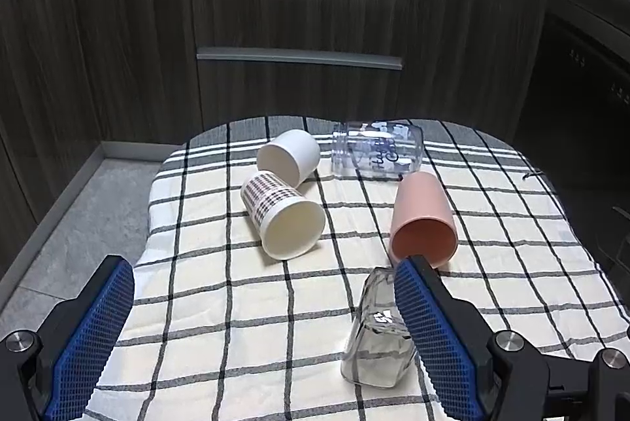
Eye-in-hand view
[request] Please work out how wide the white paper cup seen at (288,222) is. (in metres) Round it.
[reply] 0.06
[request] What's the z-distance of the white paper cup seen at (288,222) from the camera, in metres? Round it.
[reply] 0.40
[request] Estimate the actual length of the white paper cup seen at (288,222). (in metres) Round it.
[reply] 0.10
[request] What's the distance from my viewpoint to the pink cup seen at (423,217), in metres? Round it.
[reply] 0.37
